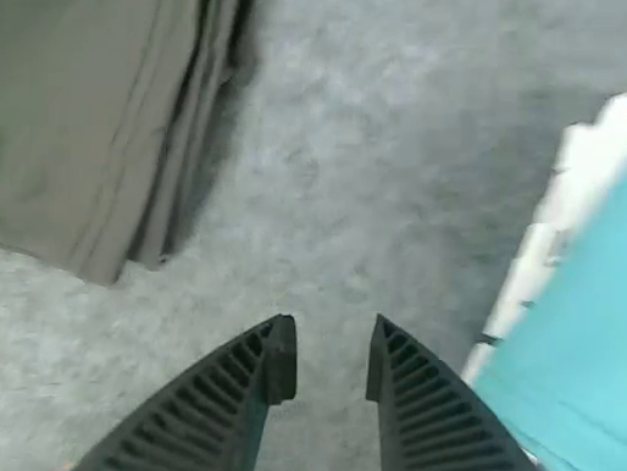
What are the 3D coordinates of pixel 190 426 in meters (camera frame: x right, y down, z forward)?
(-0.021, 0.032, 0.094)

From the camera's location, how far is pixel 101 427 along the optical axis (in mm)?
242

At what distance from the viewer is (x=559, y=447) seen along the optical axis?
21.7cm

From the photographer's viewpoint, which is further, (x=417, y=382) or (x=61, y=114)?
(x=61, y=114)

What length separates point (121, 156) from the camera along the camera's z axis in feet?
0.769

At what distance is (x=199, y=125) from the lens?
23.6cm

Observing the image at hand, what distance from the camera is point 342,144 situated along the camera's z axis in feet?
0.801

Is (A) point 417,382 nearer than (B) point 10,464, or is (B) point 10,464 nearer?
(A) point 417,382

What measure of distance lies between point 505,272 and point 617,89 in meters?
0.099

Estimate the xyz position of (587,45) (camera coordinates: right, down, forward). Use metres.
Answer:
(0.125, -0.087, 0.254)

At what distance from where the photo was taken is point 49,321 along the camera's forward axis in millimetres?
236

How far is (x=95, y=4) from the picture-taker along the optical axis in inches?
9.08

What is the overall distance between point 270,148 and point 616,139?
14.9 cm

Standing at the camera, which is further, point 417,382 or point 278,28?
point 278,28

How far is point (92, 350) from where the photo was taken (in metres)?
0.239

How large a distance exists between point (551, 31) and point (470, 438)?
0.718ft

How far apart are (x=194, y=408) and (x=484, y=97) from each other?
0.664ft

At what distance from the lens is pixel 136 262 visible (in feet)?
0.782

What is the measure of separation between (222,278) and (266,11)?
4.59 inches

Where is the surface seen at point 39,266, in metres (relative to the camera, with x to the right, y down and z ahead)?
(-0.115, 0.013, 0.235)

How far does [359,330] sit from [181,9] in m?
0.158
